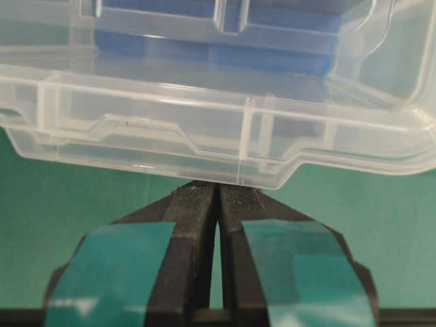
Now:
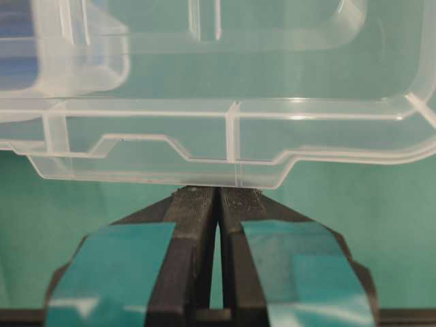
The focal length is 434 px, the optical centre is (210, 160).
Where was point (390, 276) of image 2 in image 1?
out of view
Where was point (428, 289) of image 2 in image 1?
out of view
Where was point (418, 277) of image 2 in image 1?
out of view
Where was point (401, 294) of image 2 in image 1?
out of view
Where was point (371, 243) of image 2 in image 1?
out of view
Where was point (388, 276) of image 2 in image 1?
out of view
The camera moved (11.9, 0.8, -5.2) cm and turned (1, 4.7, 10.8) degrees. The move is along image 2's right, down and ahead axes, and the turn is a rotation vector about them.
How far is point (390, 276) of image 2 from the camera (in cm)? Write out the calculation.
Match in image 1: out of view, so can't triangulate
Depth ≈ 39.1 cm
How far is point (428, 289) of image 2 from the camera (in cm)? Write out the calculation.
Match in image 1: out of view, so can't triangulate
Depth ≈ 39.3 cm
